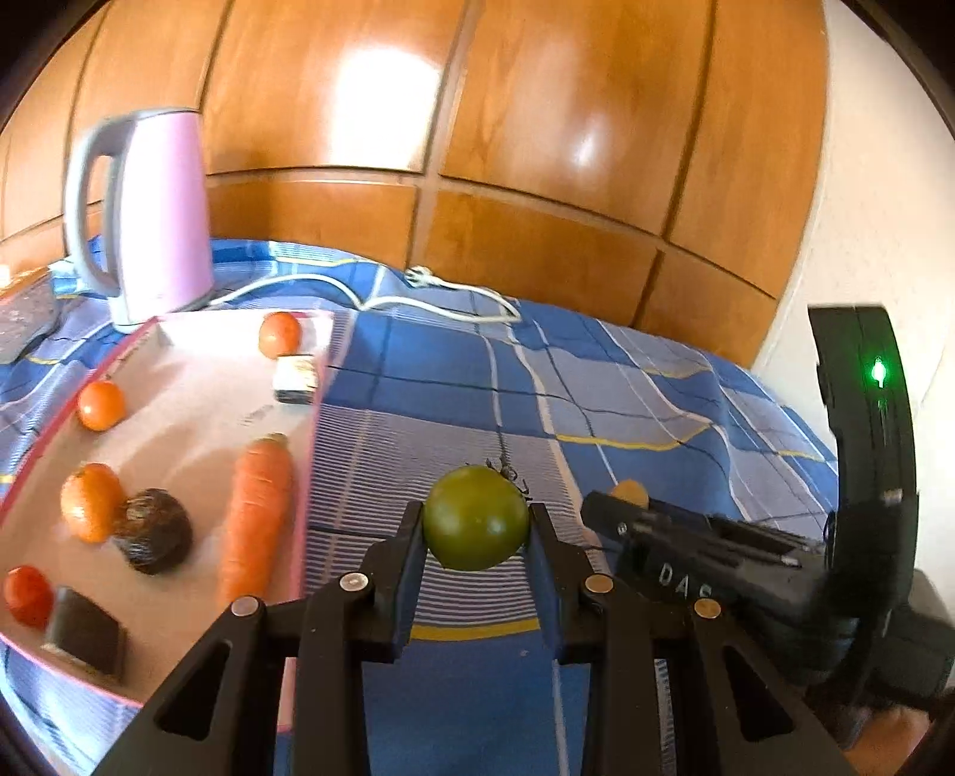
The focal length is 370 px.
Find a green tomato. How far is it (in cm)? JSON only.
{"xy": [476, 518], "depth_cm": 10.2}
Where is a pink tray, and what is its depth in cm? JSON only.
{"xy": [197, 394], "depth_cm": 20.8}
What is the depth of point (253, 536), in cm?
12.1
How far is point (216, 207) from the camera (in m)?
0.390
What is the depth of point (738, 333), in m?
0.629
